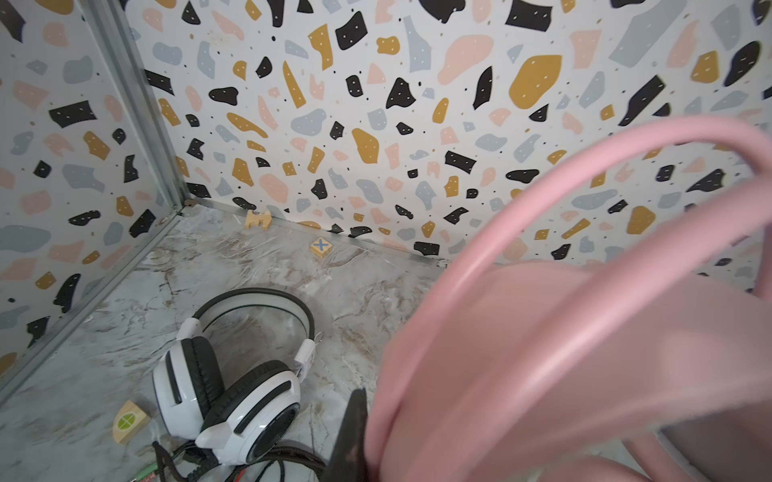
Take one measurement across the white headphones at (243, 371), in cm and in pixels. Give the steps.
Physical size ≈ 17.1 cm
Endpoints: (178, 331), (299, 406)
Size in the image = √((299 - 178)² + (406 - 331)²) = 142 px
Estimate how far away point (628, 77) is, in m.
0.353
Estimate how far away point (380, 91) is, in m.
0.400
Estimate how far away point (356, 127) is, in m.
0.439
